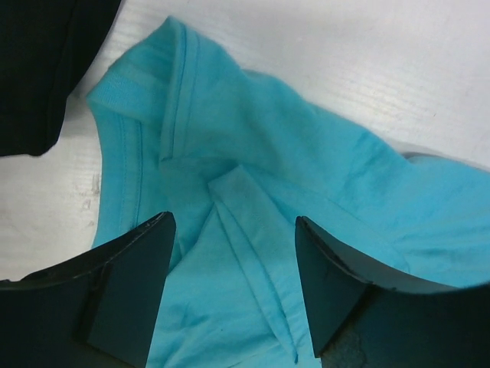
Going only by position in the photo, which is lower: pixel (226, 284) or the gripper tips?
pixel (226, 284)
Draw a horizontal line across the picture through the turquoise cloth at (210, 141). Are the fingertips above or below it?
below
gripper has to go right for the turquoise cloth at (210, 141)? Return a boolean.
false
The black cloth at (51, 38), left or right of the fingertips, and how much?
6.6 centimeters to the left
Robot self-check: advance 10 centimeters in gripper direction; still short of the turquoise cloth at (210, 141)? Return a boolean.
false
